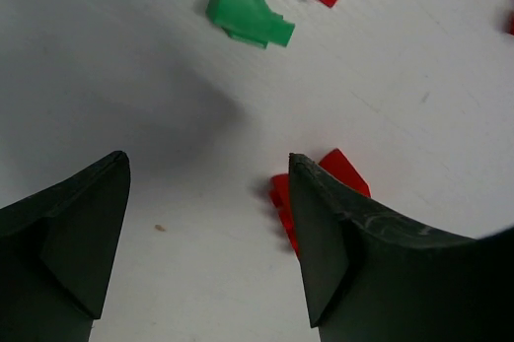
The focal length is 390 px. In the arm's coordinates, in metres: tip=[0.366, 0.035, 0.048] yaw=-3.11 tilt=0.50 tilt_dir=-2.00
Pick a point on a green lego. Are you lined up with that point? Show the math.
Green lego: at (236, 8)
Spot straight below the gripper: (193, 122)
Error right in the picture ~ 0.015 m
Error up in the picture ~ 0.055 m
Picture right, in the arm's axes = (cos(yaw), sin(yaw)) = (cos(-3.11), sin(-3.11)) = (-1.000, -0.032)
Picture up, in the arm's axes = (-sin(yaw), cos(yaw)) = (0.032, -1.000)
Move = error right * picture right + error up * picture up = 0.015 * (-1.000, -0.032) + 0.055 * (0.032, -1.000) = (-0.013, -0.055) m
Target = tip + move = (0.366, 0.035) + (-0.013, -0.055) = (0.353, -0.020) m
Length of the move = sqrt((-0.013)**2 + (-0.055)**2) = 0.057 m
Lined up (within 0.02 m)? 0.057 >= 0.02, so no
